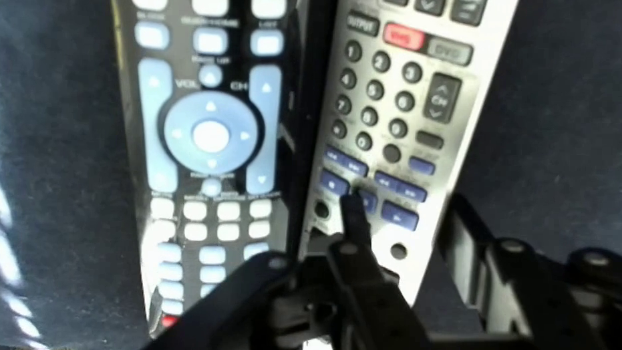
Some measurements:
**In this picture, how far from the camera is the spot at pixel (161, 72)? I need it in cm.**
Roughly 11.3 cm from the viewpoint.

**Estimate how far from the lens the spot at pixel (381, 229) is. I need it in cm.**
It's 15.7 cm away.

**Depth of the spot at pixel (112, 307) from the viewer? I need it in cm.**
The spot at pixel (112, 307) sits about 19.6 cm away.

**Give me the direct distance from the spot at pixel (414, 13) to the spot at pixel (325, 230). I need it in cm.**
They're about 7.6 cm apart.

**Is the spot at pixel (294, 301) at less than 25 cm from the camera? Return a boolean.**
true

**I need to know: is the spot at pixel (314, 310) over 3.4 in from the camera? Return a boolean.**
true

